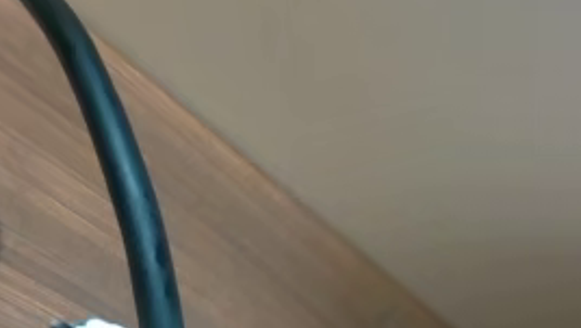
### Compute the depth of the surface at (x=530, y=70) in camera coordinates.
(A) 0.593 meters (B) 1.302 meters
A

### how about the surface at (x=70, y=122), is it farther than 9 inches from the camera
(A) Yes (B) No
A

